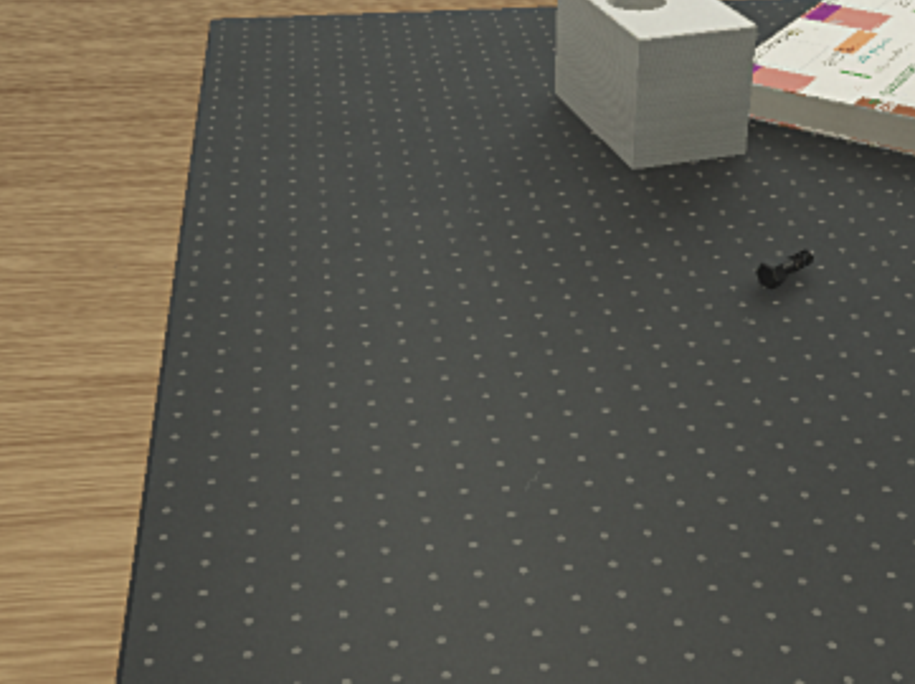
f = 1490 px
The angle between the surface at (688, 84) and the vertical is 0°.
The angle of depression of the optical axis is 31°.
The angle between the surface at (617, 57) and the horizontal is 90°.
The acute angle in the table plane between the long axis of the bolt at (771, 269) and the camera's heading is 51°.
